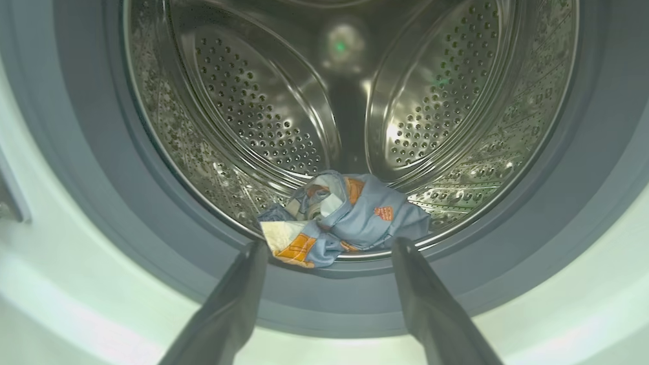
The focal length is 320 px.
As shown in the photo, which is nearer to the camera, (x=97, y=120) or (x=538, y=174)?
(x=97, y=120)

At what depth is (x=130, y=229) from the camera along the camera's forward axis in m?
0.180

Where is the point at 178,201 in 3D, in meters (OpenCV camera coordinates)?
(-0.102, 0.013, 0.222)

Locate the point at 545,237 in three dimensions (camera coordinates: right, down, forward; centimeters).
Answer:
(13.7, 3.4, 18.7)

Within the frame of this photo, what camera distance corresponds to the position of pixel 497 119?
0.453m

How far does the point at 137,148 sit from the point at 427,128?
401mm

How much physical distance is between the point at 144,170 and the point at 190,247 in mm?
56

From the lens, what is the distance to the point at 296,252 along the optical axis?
0.827 feet

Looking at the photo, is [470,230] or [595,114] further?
[470,230]

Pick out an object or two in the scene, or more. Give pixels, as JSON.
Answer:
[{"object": "drum", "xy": [247, 95]}]

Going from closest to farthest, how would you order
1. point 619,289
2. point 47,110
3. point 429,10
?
point 47,110
point 619,289
point 429,10

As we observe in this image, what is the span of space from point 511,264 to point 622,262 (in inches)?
2.82

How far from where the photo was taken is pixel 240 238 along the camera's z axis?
25.2 cm

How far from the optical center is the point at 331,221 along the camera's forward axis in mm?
289

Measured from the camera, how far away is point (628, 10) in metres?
0.139

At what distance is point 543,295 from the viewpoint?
207 millimetres

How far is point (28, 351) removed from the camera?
215 mm
